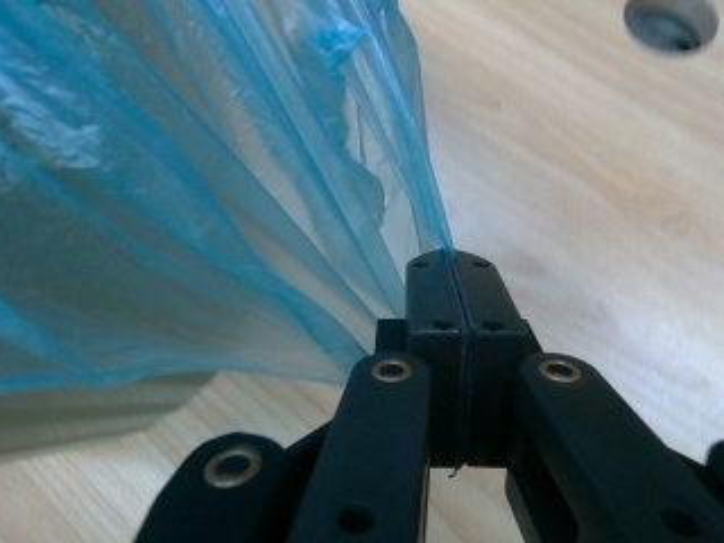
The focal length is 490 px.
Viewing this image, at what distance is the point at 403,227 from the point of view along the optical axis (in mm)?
229

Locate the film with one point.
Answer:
(148, 204)

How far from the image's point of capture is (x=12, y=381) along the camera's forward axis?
0.733 feet

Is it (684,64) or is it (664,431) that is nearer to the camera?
(664,431)

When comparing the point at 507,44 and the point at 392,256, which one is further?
the point at 507,44

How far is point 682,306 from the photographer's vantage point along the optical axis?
0.209m

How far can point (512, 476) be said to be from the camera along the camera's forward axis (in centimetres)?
7.7

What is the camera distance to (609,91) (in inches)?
9.69

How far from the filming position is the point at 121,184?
22.2cm

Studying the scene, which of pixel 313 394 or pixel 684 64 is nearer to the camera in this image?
pixel 313 394

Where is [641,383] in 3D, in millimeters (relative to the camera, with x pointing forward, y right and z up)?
(202, 120, -48)

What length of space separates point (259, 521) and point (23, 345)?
21.6 centimetres

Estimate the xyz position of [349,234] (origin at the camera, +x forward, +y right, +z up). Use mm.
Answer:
(230, -5, 17)

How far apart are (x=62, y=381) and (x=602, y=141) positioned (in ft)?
0.911

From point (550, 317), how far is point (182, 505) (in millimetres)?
192

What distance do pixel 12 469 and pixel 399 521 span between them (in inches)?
9.61

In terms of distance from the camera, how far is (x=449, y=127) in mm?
251

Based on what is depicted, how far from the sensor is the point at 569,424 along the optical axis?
59 mm
